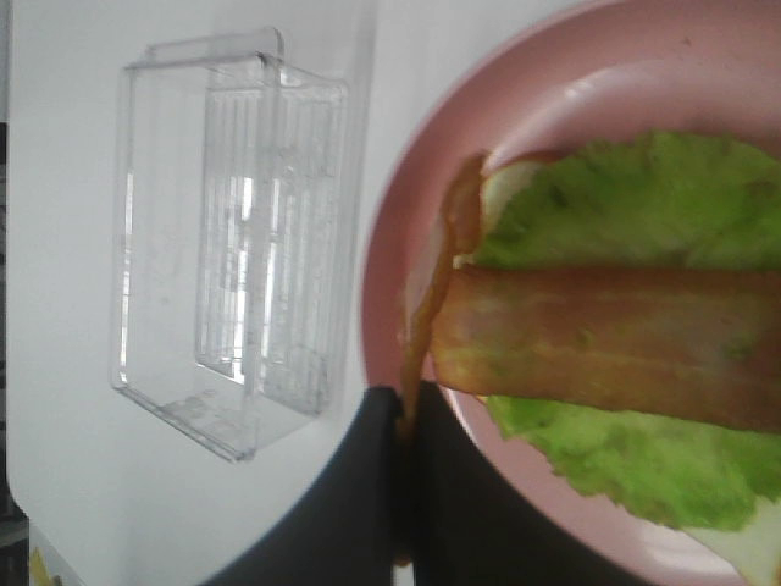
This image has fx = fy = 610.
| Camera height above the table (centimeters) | 21.3 |
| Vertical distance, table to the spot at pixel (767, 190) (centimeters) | 3.2 |
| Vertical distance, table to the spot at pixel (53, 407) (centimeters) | 0.0 |
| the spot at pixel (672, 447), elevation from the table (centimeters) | 2.9 |
